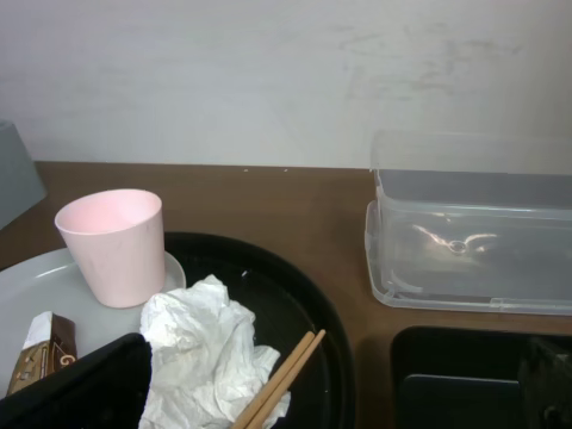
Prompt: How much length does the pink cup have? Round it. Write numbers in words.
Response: ten centimetres

